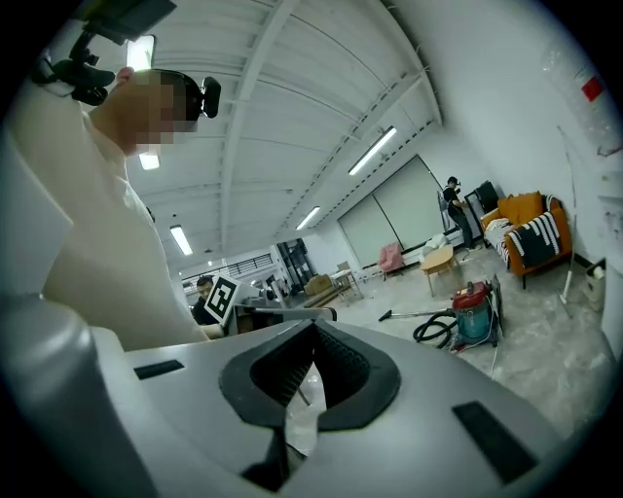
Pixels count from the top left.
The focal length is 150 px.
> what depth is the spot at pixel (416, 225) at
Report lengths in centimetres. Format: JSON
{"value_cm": 360.5}
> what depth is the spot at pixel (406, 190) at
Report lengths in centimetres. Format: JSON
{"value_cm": 353.5}
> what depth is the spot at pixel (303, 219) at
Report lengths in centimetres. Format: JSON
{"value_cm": 417.0}
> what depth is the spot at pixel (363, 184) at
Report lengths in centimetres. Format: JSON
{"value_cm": 430.4}
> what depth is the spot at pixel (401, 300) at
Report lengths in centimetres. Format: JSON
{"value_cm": 221.8}
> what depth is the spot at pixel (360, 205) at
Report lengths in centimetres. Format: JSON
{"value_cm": 473.5}
